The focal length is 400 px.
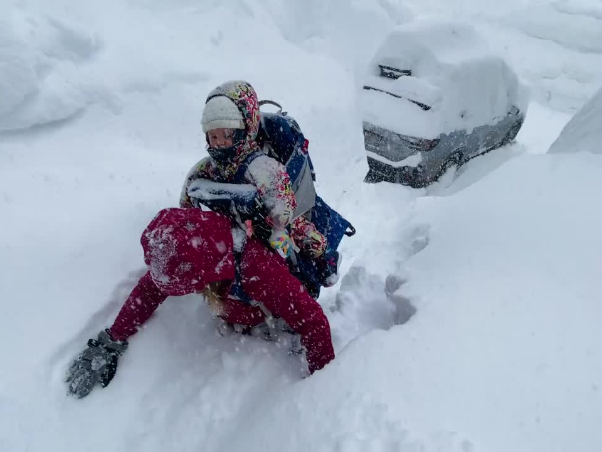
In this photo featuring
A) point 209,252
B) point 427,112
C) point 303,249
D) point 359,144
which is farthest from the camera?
point 359,144

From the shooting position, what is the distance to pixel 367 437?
56.5 inches

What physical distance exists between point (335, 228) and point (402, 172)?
106 inches

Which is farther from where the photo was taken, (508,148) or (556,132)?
(556,132)

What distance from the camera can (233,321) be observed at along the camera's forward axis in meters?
2.26

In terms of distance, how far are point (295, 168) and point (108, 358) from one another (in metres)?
1.39

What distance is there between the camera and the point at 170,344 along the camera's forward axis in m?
2.24

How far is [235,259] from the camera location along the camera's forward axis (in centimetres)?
180

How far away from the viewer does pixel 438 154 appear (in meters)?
4.99

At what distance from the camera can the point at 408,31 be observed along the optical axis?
496 centimetres

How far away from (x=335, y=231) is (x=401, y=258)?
0.79 m

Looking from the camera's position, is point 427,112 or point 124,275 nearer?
point 124,275

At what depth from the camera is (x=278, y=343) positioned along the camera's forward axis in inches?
92.4

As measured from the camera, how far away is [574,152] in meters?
2.97

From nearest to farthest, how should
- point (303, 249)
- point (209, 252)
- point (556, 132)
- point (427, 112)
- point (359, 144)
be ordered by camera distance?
1. point (209, 252)
2. point (303, 249)
3. point (427, 112)
4. point (359, 144)
5. point (556, 132)

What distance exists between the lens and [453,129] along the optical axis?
4905 mm

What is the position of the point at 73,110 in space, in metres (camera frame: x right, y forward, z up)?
(-1.99, 3.36, 1.01)

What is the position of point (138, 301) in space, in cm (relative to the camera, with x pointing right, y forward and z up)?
(-82, 197, -38)

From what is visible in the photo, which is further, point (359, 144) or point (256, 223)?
point (359, 144)

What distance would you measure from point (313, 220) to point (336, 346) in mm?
789

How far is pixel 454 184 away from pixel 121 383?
14.0ft

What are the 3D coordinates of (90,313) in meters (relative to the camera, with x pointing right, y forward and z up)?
(-1.16, 2.12, -0.48)

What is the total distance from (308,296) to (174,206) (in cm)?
153
